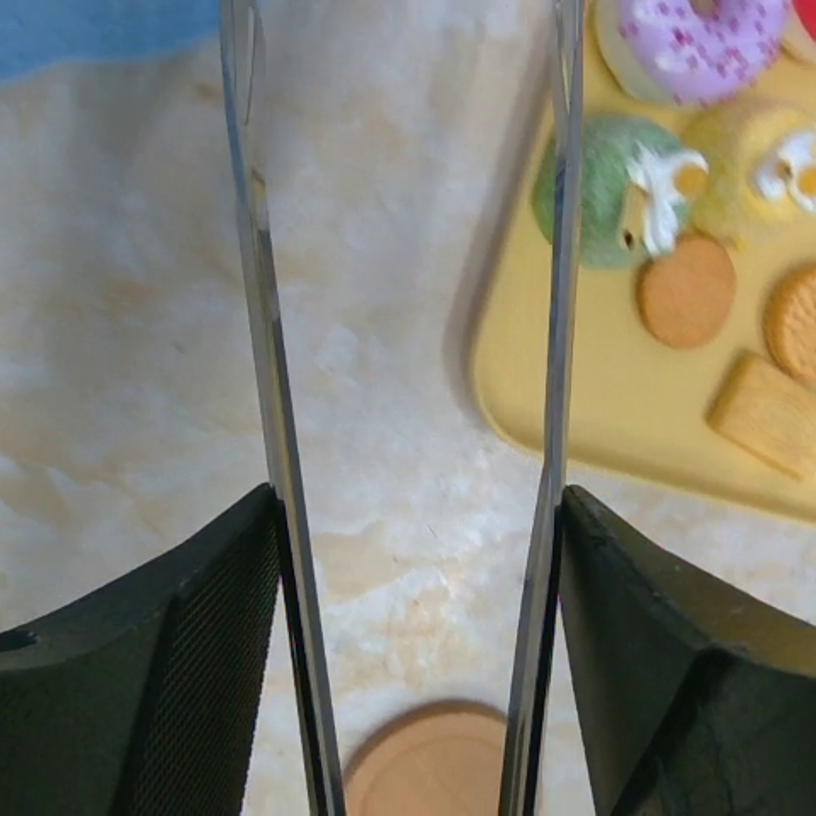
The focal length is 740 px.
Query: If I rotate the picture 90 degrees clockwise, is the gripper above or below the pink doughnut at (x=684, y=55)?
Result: Above.
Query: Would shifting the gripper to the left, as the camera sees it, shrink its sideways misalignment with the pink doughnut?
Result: No.
